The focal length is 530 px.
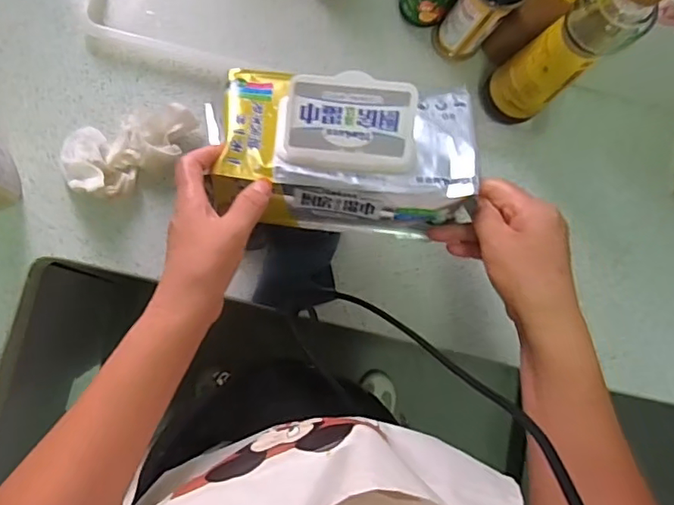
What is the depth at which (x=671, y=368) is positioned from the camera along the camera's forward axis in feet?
2.120

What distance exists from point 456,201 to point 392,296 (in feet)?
0.633

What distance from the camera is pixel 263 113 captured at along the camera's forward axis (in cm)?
43.8

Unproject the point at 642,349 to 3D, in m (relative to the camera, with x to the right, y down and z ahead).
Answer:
(0.320, 0.103, 0.642)

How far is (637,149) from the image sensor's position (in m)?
0.680

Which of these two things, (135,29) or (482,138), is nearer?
(135,29)

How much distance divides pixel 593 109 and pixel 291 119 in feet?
1.366

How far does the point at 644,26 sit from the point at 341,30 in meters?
0.285

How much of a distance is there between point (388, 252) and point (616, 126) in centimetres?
30.7

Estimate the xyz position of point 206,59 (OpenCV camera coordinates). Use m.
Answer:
(-0.150, -0.218, 0.578)

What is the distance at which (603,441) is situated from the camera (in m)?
0.389

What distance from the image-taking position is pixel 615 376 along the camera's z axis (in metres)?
0.642

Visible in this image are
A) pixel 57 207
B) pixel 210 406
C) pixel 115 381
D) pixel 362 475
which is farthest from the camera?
pixel 57 207

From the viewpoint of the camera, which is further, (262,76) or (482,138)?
(482,138)

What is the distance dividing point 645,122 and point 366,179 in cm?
43.0

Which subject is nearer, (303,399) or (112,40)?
(303,399)

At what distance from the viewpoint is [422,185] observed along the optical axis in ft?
1.404

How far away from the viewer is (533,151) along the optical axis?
644 millimetres

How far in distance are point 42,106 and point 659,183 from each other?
699 mm

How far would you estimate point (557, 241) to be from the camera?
0.406m

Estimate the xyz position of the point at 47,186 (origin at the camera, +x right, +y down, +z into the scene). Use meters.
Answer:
(-0.310, -0.071, 0.525)

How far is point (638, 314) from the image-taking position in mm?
643

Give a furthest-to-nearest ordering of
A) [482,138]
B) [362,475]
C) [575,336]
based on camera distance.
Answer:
[482,138] > [575,336] > [362,475]
